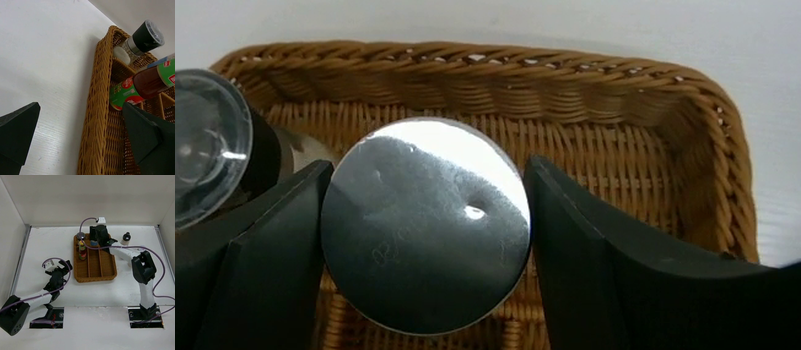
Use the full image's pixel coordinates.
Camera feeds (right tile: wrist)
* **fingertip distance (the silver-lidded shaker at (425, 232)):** 3.3 cm
